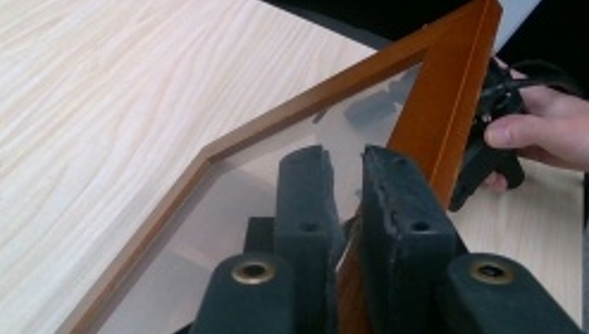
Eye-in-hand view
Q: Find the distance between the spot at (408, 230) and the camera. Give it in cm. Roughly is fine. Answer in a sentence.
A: From the lens, the spot at (408, 230) is about 8cm away.
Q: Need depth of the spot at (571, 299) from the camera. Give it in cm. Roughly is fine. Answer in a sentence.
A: In this image, the depth of the spot at (571, 299) is roughly 39cm.
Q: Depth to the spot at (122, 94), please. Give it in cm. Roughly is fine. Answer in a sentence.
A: The camera is separated from the spot at (122, 94) by 42cm.
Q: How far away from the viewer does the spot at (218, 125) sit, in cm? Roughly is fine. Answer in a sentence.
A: In camera coordinates, the spot at (218, 125) has a depth of 42cm.
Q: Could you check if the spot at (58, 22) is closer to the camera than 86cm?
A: yep
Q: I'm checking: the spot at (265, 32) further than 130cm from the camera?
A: nope
